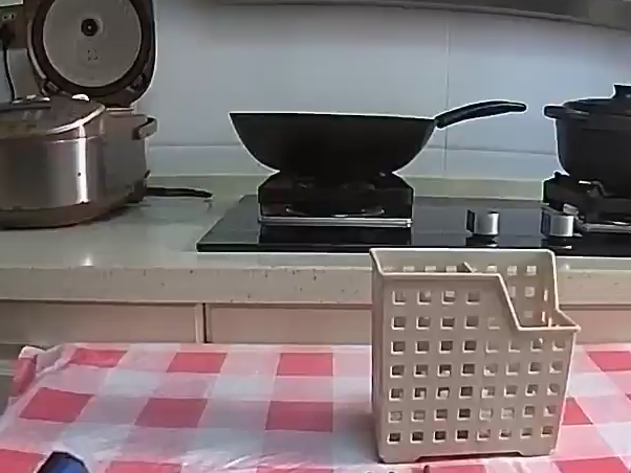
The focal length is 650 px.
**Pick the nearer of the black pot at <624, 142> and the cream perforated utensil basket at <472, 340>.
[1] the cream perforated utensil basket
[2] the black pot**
1

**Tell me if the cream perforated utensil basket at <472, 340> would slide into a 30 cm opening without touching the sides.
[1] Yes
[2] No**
1

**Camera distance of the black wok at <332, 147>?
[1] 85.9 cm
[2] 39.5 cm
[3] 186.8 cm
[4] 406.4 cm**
1

